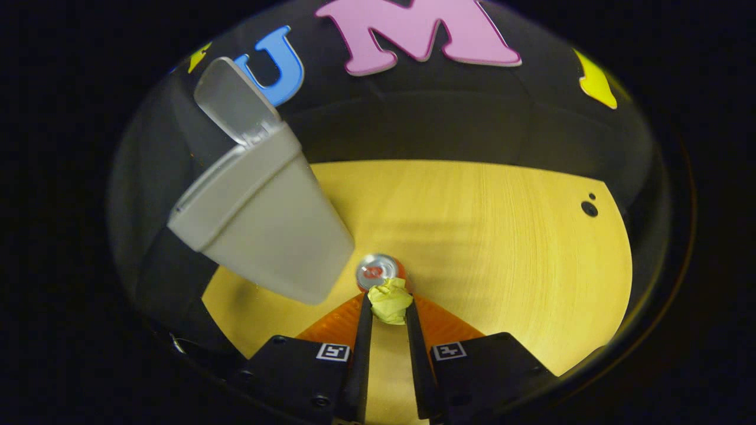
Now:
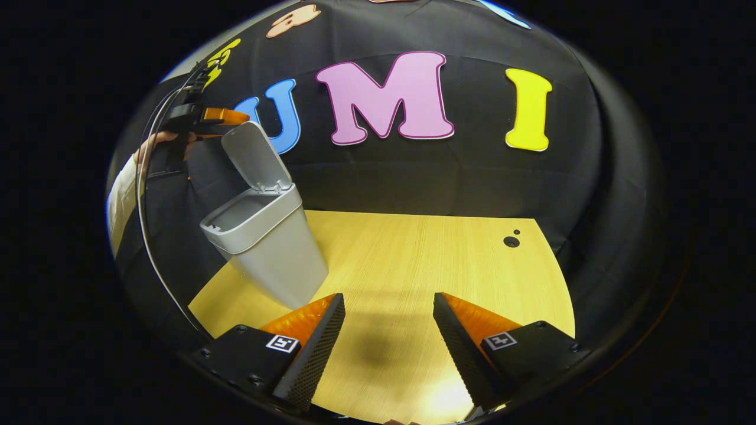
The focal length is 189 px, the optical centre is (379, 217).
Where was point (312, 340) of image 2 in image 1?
on the gripper
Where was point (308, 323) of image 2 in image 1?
on the gripper
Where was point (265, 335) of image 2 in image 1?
on the gripper
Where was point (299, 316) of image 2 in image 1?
on the gripper
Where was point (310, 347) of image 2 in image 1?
on the gripper
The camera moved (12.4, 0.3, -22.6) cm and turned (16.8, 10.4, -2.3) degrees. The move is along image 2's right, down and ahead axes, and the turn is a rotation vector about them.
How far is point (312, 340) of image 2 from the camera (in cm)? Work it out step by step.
In image 1: it moves with the camera, so can't triangulate
Depth by eye ≈ 7.7 cm
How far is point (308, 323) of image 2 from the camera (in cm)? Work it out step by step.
In image 1: it moves with the camera, so can't triangulate
Depth by eye ≈ 9.5 cm
